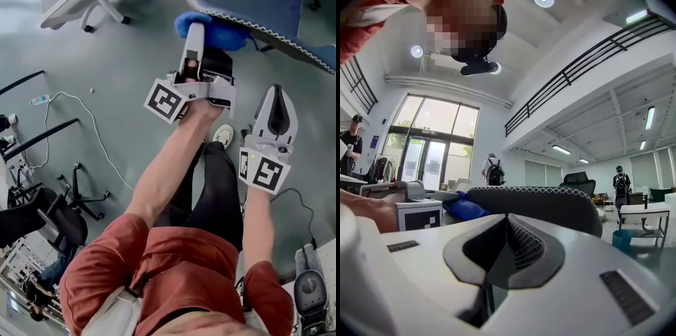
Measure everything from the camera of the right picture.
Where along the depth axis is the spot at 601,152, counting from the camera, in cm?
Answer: About 385.9 cm from the camera.
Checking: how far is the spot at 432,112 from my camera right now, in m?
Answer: Maybe 3.193 m.
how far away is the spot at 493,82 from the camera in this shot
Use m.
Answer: 3.505 m from the camera.
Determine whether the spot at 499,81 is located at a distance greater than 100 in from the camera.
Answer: yes
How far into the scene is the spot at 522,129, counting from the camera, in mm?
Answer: I'd estimate 2912 mm.
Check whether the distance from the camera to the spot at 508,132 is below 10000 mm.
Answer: yes
